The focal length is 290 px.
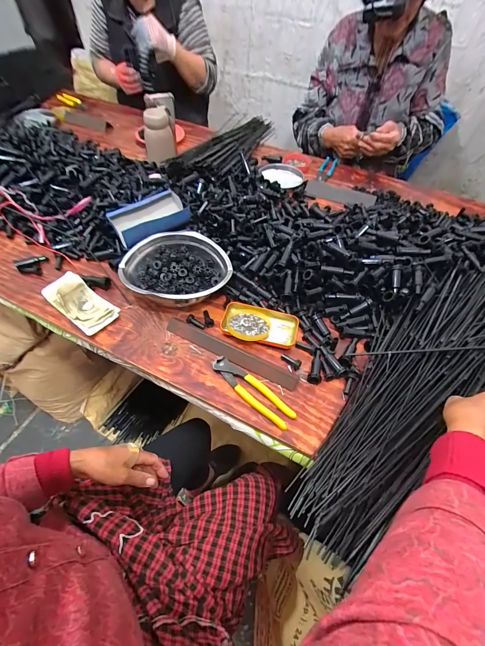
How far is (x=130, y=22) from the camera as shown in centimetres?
125.8

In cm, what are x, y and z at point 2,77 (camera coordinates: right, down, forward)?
(-94.4, -94.7, 122.9)

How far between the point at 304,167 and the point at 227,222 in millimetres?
487

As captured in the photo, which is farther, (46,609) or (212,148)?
(212,148)

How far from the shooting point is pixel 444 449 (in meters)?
0.305

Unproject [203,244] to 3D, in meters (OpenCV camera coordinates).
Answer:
(-0.087, -0.165, 0.660)

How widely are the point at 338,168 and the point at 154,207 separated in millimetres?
664

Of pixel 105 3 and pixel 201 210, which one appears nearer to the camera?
pixel 201 210

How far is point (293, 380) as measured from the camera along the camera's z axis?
0.518 m

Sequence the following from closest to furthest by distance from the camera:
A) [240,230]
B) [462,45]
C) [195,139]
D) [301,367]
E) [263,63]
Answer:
1. [301,367]
2. [240,230]
3. [195,139]
4. [462,45]
5. [263,63]

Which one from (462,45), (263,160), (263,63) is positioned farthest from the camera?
(263,63)

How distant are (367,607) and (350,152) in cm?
124.5

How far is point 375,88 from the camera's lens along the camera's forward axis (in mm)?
1156

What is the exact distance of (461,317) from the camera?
54.8cm

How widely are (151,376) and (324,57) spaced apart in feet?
4.432

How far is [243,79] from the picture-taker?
196.6 centimetres

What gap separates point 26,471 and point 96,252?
0.481 meters

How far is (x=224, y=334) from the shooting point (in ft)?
1.865

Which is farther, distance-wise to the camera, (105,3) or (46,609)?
(105,3)

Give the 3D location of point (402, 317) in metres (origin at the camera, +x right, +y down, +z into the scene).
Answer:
(0.308, -0.005, 0.580)

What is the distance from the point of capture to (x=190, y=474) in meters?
0.649

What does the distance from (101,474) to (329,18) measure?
2259 mm

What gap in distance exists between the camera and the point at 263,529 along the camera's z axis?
533 mm
